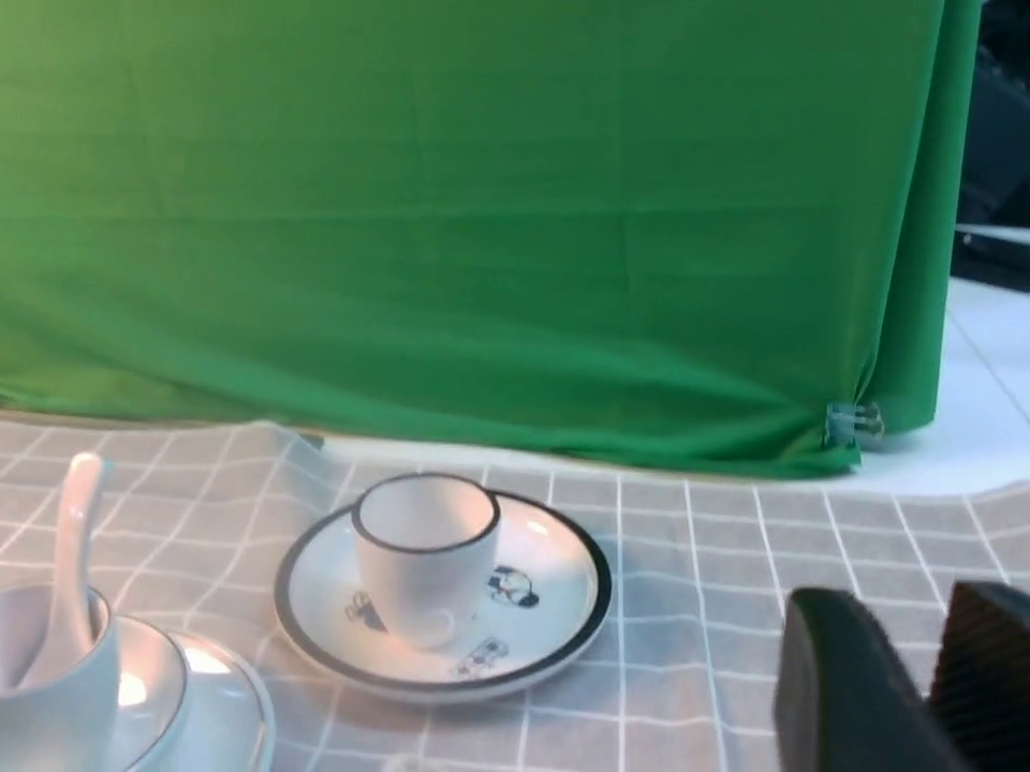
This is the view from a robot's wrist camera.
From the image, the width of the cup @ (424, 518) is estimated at 69 mm.
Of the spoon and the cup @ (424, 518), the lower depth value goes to the spoon.
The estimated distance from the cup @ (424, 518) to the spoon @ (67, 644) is 178 mm.
